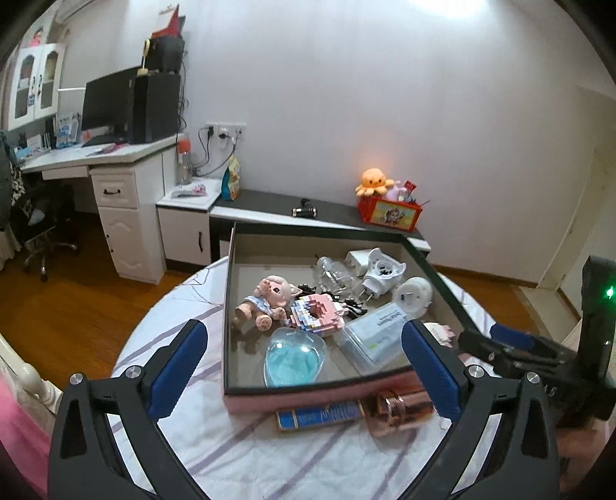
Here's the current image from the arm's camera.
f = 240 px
Q: In terms of distance to the camera, which is greater: the pig doll at (269,300) or the blue booklet at (318,417)?
A: The pig doll
Q: Which would the camera see as farther away: the copper-coloured cup at (401,413) or the spot at pixel (396,126)?
A: The spot at pixel (396,126)
Q: Is the pale blue packet at (375,335) further back in the scene than the low black-and-white cabinet at (269,203)? Answer yes or no.
A: No
Q: Need depth of the red toy bin at (390,215) from the camera.
A: 1.243 meters
Q: Find the real distance, not the image one, between the pale blue packet at (375,335) and the red toy bin at (390,215).
A: 1.137 meters
Q: What depth does the camera see the spot at pixel (328,363) at?
A: 0.226 meters
Q: I'd like the distance from the camera to the spot at pixel (181,167).
A: 1.161 meters
